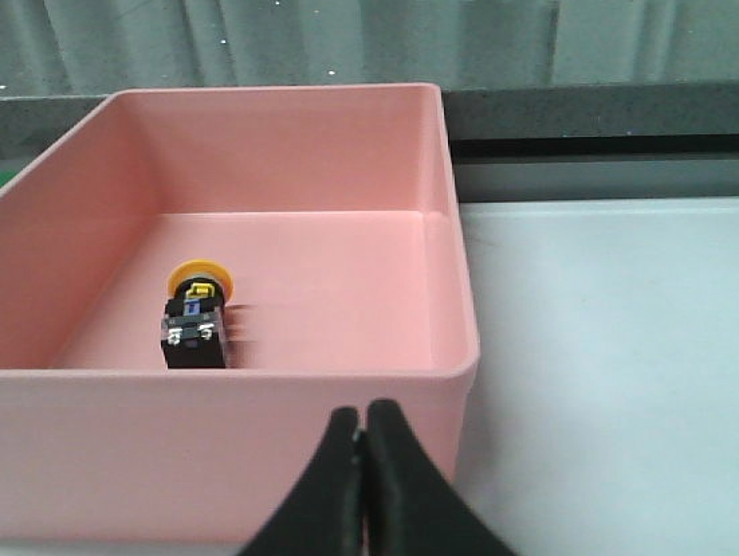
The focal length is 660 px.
How far does pixel column 109, row 422 lie from the point of view of this shot? Answer: around 23.3 centimetres
Which object, pixel column 314, row 140 or pixel column 584, row 313, has more distance to the camera? Answer: pixel column 314, row 140
Need depth of pixel column 365, row 108 from the camera. Answer: around 48.5 centimetres
Work out how far pixel column 407, row 337 is from the camera's viewpoint. Answer: around 38.8 centimetres
Verify: pixel column 370, row 343 has smaller depth from the camera than pixel column 547, row 147. Answer yes or no. Answer: yes
